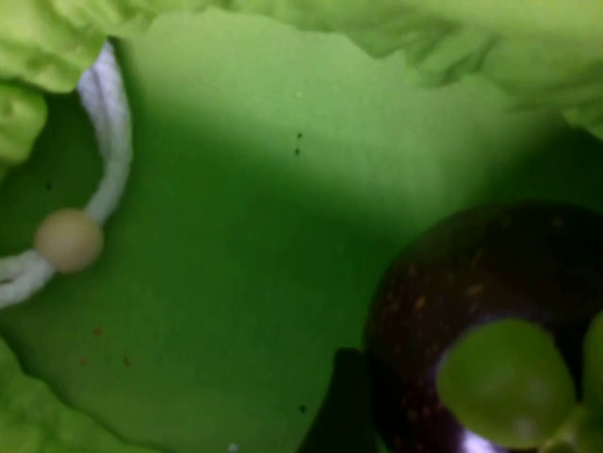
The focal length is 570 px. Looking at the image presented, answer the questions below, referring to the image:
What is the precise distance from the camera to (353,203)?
154 millimetres

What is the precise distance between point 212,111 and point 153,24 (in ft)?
0.085

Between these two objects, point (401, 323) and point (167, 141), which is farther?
point (167, 141)

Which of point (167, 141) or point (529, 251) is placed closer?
point (529, 251)

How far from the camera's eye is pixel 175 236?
6.32 inches

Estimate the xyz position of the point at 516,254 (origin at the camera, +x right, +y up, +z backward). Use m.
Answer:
(0.036, -0.003, -0.094)

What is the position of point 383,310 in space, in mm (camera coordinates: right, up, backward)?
(16, -13, -108)

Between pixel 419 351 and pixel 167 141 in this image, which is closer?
pixel 419 351

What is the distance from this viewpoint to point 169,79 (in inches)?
5.97

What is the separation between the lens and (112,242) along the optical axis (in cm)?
16.3

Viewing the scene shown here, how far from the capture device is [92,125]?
0.514ft

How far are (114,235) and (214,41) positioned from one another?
2.37 inches

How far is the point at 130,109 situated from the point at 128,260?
42mm

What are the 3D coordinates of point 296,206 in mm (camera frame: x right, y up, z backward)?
(-1, 9, -155)

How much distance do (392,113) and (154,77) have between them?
0.207 ft

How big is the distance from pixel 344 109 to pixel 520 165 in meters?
0.047

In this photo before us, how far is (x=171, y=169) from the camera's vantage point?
157 mm

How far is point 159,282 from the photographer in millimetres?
163

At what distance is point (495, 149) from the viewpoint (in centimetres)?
14.8

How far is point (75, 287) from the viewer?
0.546 feet
